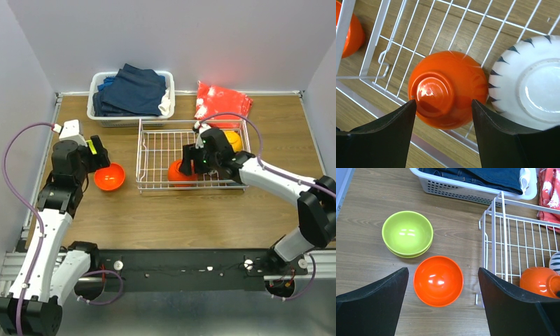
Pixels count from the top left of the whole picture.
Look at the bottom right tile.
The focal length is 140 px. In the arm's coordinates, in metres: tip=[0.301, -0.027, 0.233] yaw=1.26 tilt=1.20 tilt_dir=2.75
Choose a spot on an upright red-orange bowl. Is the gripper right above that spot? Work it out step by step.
Upright red-orange bowl: at (438, 280)
Where the gripper would land: (430, 286)
Offset right in the picture ≈ 0.019 m
Offset up in the picture ≈ 0.013 m
Picture right, in the arm's axes = (cos(yaw), sin(yaw)) = (cos(1.26), sin(1.26)) = (0.306, 0.952)
Picture up, in the arm's axes = (-sin(yaw), cos(yaw)) = (-0.952, 0.306)
Move = offset right * picture right + offset up * picture up = 0.019 * (0.306, 0.952) + 0.013 * (-0.952, 0.306) = (-0.007, 0.022) m
New position = tip + move = (0.301, -0.027) + (-0.007, 0.022) = (0.294, -0.005) m
Distance to move = sqrt((-0.007)^2 + 0.022^2) = 0.023 m
Lined up (within 0.02 m)? 0.023 >= 0.02, so no
